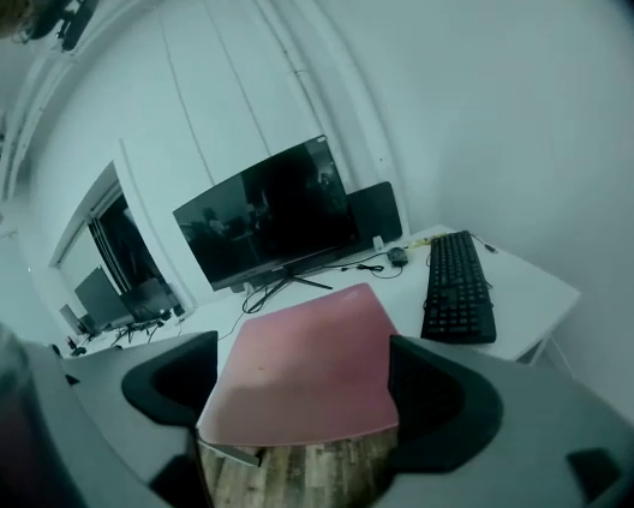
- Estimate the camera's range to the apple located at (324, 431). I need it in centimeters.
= not found
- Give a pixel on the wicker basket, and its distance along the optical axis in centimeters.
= wicker basket not found
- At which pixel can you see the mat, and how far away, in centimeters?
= (309, 371), 35 centimeters
